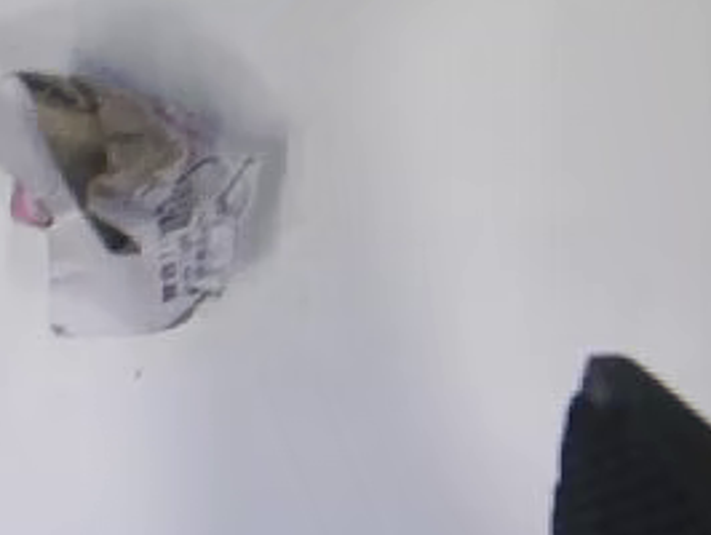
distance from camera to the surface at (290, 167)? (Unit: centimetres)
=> 26.5
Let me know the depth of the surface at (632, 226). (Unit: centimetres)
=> 26.3
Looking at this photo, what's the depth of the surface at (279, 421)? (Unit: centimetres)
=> 27.7
